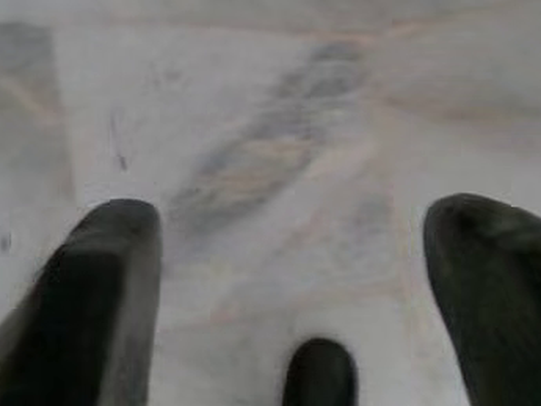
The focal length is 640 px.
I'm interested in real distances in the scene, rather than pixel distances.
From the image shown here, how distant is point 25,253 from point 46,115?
0.506 feet

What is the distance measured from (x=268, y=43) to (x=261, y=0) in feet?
0.15

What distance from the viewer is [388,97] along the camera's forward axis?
64.4 centimetres

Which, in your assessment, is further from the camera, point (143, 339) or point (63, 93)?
point (63, 93)

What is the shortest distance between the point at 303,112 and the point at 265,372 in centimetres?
26.5

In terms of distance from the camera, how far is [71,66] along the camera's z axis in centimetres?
67.8

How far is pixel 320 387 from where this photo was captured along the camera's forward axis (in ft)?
2.04

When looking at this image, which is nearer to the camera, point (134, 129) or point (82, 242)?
point (82, 242)

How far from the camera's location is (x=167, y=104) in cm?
66.4

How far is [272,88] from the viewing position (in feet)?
2.14

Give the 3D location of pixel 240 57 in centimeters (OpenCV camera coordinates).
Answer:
(-3.3, -15.3, 65.6)

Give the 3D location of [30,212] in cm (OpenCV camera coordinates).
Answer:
(-26.7, 1.0, 68.2)

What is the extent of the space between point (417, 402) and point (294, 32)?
1.265 feet

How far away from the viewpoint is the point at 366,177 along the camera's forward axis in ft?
2.12

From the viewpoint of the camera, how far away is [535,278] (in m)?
0.07

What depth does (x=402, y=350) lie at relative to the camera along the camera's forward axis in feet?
2.09

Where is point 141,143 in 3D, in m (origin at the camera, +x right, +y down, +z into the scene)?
(-0.139, -0.064, 0.668)

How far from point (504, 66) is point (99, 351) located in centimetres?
64.7

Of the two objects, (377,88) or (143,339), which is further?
(377,88)

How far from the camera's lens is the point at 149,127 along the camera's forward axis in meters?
0.67

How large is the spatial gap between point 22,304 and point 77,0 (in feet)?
2.25
